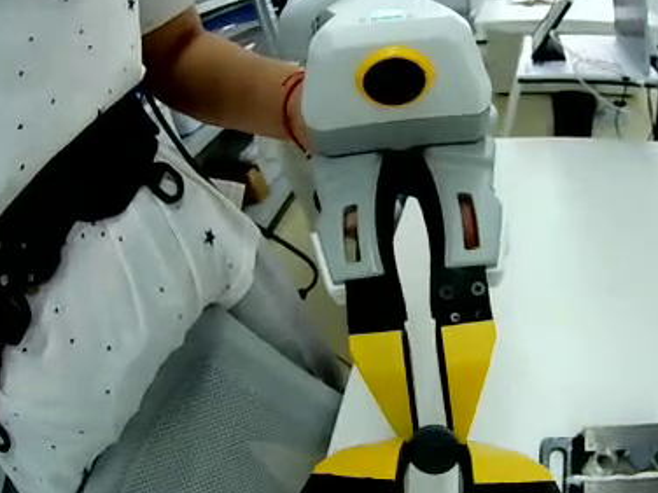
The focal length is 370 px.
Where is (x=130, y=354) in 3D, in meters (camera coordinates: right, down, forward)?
(-0.134, 0.066, 0.212)

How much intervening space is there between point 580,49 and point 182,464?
889mm

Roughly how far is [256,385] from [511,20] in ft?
6.315

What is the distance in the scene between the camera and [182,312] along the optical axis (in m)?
0.249

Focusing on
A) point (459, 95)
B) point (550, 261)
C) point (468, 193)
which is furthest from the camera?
point (550, 261)

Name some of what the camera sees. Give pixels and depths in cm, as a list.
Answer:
- dark rubber stopper (433, 448): 11.0 cm

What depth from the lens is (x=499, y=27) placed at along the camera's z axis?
1.489m

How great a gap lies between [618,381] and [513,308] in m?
0.133

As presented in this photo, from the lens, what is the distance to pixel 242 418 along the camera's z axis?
0.292 metres

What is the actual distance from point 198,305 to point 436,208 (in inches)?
7.65

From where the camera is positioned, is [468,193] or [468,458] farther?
[468,193]

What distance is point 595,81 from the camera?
461mm

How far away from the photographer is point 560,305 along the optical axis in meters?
0.317

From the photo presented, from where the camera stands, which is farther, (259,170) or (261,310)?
(259,170)

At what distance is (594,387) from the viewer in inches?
9.61

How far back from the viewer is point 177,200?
0.826 ft

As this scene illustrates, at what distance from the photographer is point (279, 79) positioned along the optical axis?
0.268 meters

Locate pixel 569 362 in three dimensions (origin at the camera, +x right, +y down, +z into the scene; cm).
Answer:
(21.2, 10.7, 27.2)
